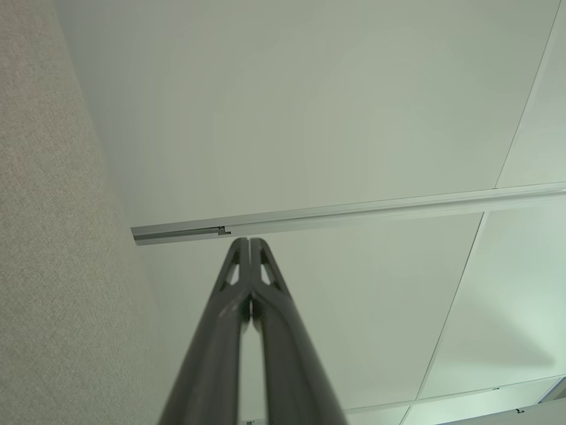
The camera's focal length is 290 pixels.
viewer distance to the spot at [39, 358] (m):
0.184
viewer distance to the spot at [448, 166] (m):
0.795
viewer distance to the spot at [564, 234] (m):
0.999
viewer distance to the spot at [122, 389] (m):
0.300
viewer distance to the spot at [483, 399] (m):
1.535
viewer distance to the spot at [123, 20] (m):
0.510
